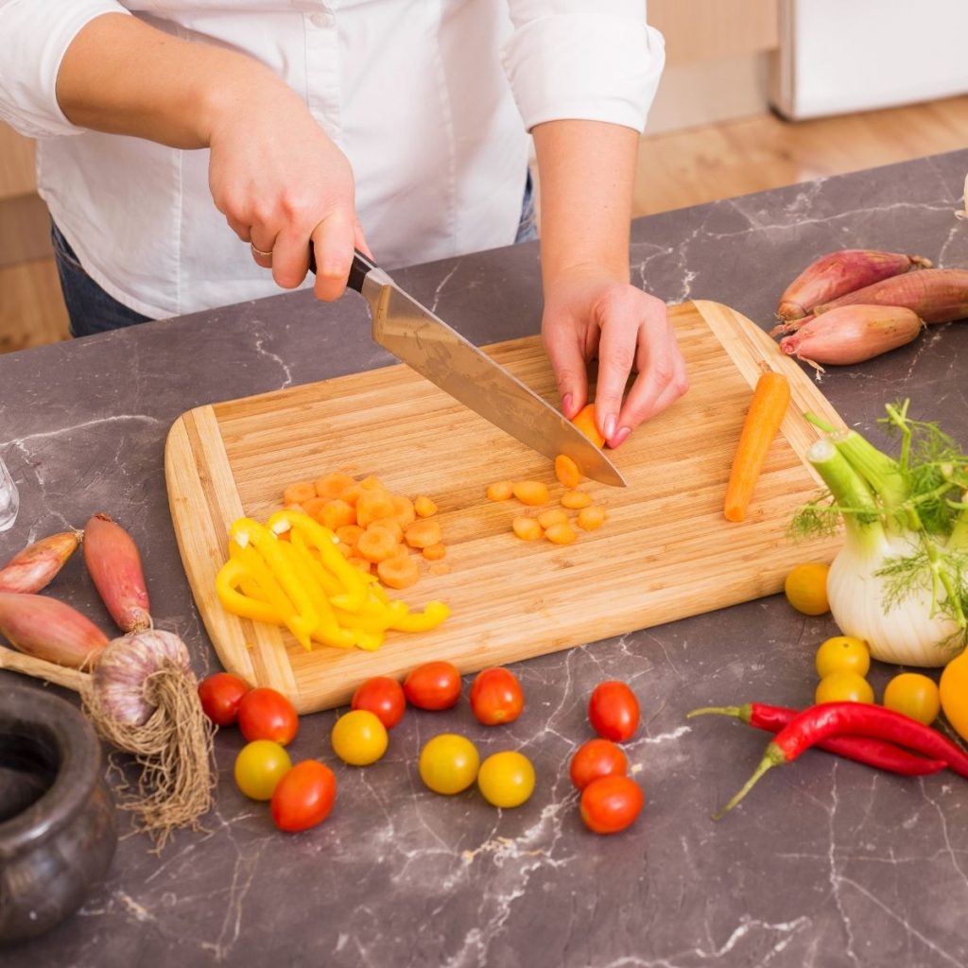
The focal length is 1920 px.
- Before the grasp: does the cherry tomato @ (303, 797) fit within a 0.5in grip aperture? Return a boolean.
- False
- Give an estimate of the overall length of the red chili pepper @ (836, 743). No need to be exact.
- 5in.
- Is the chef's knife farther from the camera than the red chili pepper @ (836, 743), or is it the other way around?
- The chef's knife.
